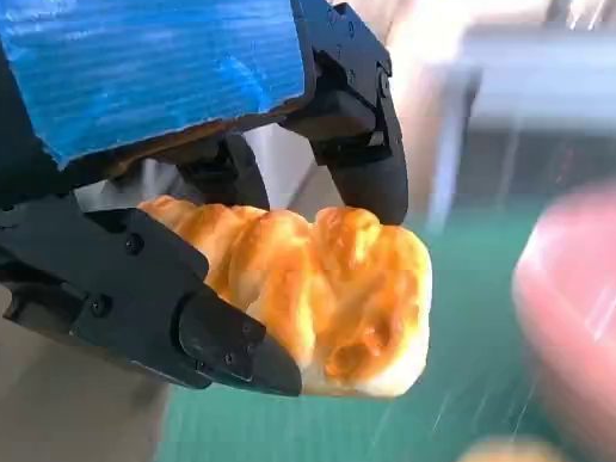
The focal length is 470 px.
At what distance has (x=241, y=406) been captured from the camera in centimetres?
32.2

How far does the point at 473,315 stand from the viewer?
1.313ft

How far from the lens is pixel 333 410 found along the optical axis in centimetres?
31.8

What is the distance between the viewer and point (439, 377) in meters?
0.342

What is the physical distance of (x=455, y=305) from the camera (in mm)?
413

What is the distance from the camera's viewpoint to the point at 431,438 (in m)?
0.298

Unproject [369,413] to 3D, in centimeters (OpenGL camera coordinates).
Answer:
(4.2, -12.4, -31.6)

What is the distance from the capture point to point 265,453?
29.2cm

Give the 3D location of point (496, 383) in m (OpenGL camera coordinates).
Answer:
(0.137, -0.111, -0.335)

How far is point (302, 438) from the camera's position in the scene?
30.0cm

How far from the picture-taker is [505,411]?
0.314 m
